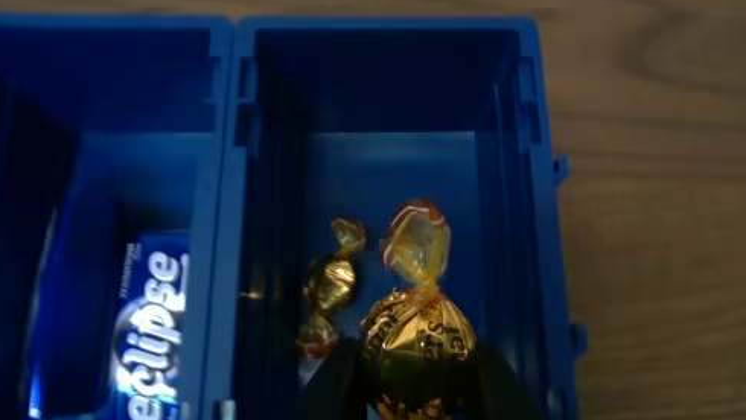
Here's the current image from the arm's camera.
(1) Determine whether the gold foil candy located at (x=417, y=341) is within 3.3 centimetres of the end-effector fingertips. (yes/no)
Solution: Yes
